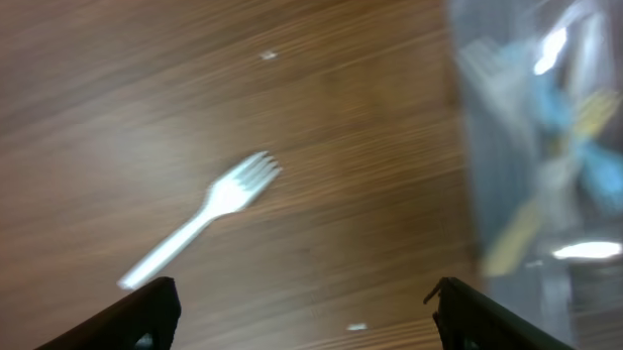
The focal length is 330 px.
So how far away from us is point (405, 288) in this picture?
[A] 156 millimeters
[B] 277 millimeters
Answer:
[B] 277 millimeters
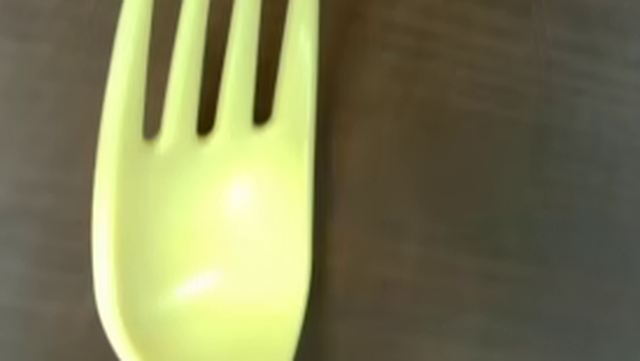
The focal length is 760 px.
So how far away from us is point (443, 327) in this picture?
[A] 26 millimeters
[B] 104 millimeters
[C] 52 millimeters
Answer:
[B] 104 millimeters
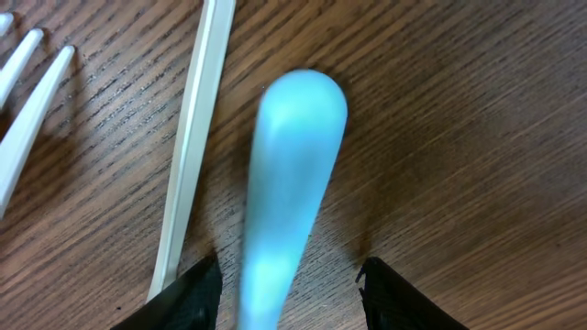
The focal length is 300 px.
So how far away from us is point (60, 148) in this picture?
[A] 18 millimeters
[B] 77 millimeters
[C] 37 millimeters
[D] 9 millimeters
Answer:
[B] 77 millimeters
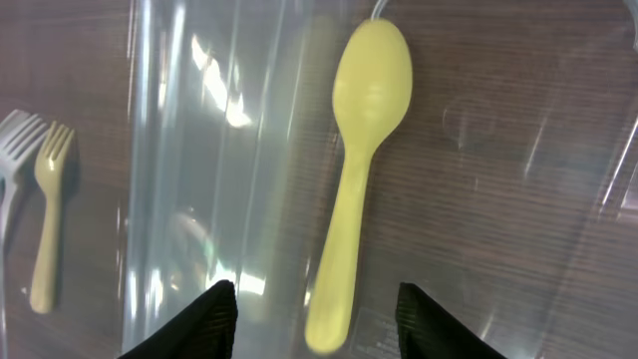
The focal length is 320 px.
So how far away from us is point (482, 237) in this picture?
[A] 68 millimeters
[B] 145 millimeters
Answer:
[B] 145 millimeters
